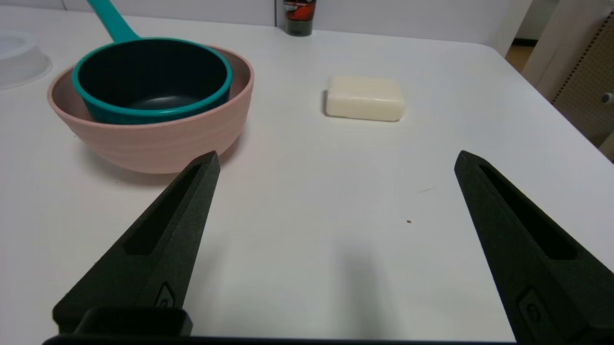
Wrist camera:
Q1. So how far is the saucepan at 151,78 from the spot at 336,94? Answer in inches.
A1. 7.3 in

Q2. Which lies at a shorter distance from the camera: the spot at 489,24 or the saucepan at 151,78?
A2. The saucepan at 151,78

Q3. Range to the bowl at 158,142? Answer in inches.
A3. 8.2 in

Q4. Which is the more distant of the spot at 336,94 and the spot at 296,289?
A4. The spot at 336,94

